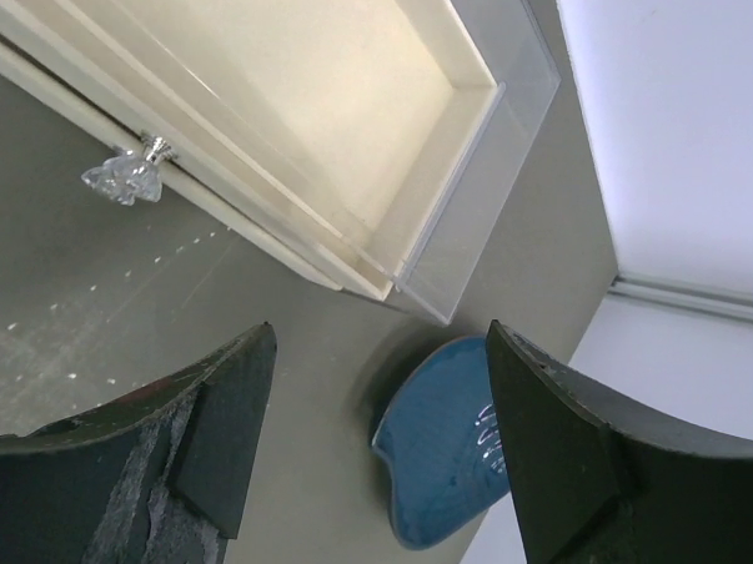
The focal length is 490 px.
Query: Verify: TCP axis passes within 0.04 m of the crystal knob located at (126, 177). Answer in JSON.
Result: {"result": false}
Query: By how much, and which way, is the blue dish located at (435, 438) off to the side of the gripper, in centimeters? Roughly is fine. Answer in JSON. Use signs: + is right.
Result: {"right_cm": 4}
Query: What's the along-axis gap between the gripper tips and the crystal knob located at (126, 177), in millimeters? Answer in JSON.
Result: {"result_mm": 42}
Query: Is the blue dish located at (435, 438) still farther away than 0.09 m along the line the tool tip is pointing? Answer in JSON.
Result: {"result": false}
